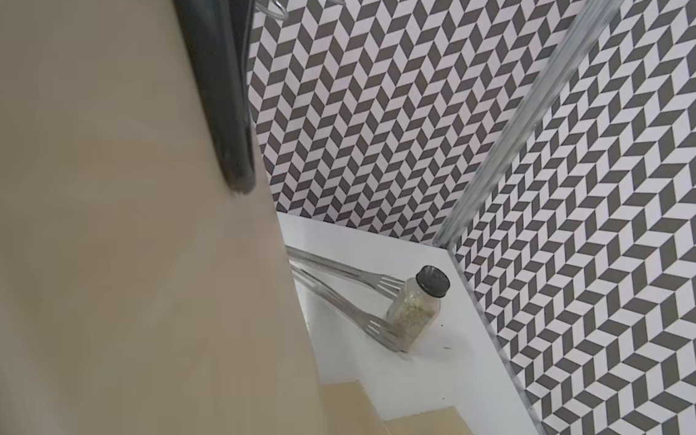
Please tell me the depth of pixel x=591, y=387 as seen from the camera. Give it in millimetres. 576 millimetres.
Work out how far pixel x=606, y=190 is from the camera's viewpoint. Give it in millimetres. 630 millimetres.
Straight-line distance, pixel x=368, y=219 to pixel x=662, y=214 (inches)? 16.9 inches.
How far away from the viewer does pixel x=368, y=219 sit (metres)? 0.850 metres.
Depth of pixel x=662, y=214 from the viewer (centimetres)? 56.4 centimetres.
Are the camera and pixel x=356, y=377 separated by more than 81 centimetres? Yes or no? No.
